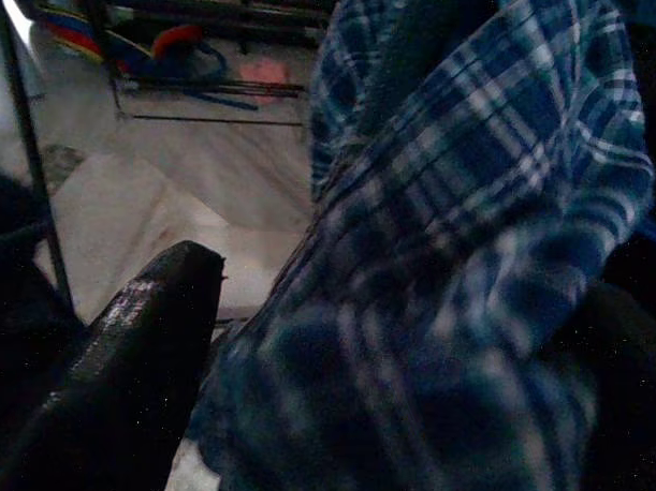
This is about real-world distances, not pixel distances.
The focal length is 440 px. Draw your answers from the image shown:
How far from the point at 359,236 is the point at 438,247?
15mm

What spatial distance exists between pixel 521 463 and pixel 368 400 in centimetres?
2.3

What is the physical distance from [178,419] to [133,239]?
0.870 m

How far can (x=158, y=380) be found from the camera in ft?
0.215

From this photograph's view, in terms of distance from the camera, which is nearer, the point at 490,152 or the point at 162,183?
the point at 490,152

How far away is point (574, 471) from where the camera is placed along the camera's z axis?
0.066 metres

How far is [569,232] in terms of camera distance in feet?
0.247

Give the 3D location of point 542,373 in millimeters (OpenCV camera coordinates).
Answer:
(33, 20, 66)

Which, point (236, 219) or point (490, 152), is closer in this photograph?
point (490, 152)

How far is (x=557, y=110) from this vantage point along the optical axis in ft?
0.264

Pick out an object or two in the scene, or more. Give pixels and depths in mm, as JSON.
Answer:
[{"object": "plaid shirt", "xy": [462, 258], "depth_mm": 76}]

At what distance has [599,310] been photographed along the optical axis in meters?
0.072

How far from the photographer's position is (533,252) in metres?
0.074

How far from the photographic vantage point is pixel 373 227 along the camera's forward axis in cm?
8.3

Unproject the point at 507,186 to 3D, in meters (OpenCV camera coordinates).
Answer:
(0.032, -0.011, 0.079)

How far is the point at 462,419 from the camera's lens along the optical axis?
6.3cm

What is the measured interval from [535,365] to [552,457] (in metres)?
0.013

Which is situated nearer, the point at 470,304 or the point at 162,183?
the point at 470,304
